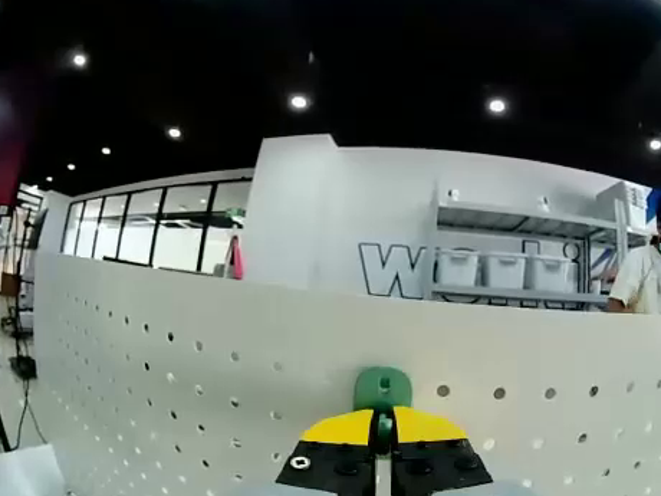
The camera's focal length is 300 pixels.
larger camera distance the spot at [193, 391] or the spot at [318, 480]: The spot at [193, 391].
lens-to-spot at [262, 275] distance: 2.65 meters.
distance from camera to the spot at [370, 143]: 2.80 meters.
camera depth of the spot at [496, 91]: 2.03 meters.
